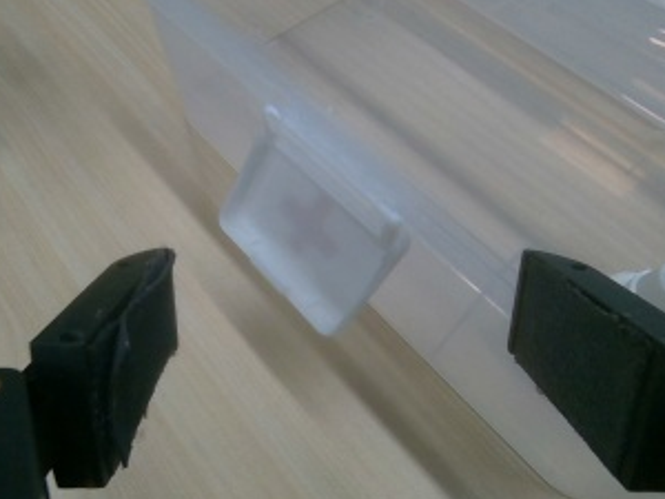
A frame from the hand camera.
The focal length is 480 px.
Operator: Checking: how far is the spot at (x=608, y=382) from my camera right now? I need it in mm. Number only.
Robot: 77
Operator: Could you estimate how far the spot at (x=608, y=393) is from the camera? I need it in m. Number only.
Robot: 0.077
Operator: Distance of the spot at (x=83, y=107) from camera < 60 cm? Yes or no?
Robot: Yes.
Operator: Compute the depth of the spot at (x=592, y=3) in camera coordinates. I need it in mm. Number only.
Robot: 342
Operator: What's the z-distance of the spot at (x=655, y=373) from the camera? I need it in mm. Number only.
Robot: 69
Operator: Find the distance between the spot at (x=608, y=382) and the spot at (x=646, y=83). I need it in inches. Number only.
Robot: 12.0
